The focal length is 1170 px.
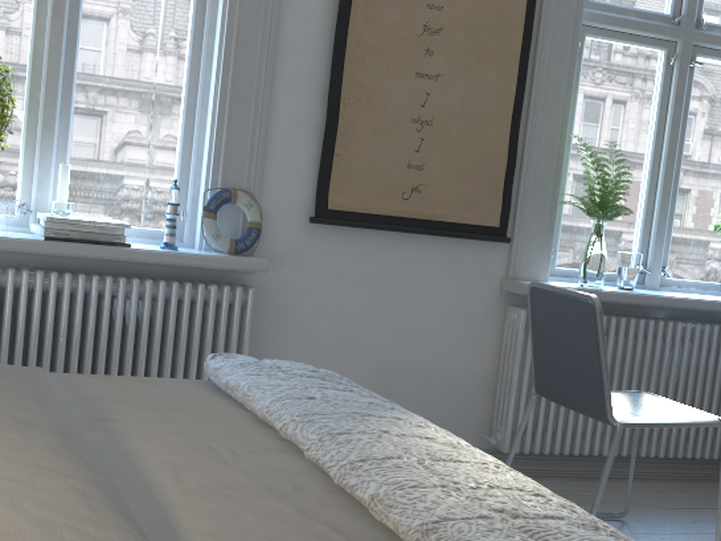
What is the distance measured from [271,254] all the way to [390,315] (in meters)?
0.51

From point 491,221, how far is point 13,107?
1.73 meters

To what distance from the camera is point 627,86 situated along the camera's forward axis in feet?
15.4

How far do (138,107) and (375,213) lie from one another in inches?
35.4

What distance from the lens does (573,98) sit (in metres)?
4.58

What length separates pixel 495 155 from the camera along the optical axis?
4.34 meters

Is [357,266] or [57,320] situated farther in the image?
[357,266]

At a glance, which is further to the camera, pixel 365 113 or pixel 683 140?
pixel 683 140

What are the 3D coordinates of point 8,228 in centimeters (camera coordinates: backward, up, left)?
(-388, 14, 116)

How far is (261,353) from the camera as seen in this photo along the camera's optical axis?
13.6 ft

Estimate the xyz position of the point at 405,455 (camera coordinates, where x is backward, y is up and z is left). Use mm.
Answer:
(-1847, -293, -71)

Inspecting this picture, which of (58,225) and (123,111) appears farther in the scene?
(123,111)

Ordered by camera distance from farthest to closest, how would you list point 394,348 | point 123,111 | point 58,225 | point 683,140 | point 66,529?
point 683,140 → point 394,348 → point 123,111 → point 58,225 → point 66,529

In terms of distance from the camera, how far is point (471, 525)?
152cm

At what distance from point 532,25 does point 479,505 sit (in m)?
3.00

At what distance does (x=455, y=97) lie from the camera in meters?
4.26

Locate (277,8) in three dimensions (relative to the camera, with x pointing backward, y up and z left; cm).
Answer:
(-401, 89, 28)

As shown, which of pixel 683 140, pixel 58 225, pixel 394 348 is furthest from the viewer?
pixel 683 140

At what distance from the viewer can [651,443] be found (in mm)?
4591

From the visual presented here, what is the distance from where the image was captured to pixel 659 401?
12.2ft

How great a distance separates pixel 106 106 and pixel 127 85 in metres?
0.10

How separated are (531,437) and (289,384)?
219 centimetres

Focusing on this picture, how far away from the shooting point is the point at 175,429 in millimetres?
2067
